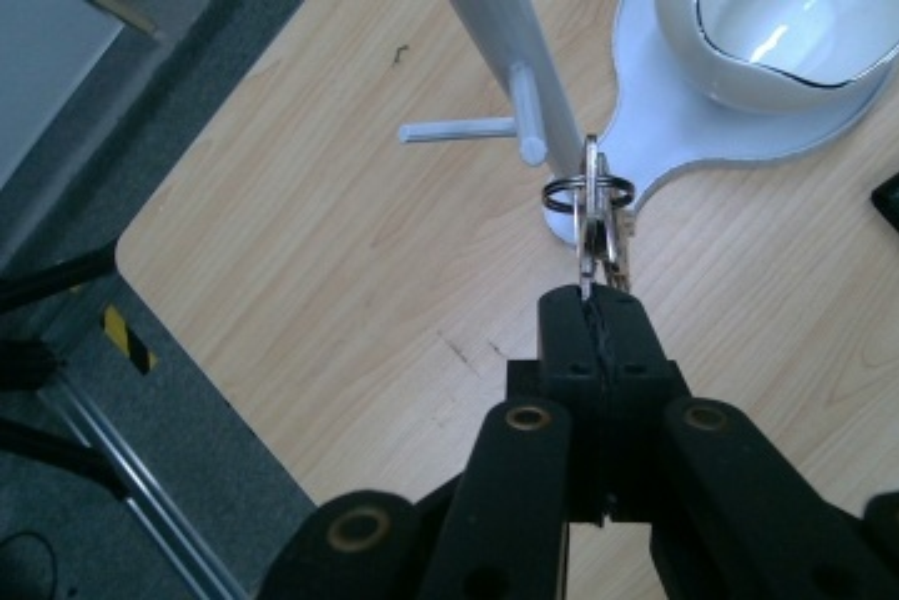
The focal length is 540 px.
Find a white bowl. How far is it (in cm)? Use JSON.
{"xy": [770, 33], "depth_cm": 32.4}
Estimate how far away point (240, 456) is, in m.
1.106
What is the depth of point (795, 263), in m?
0.322
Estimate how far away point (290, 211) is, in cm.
40.5
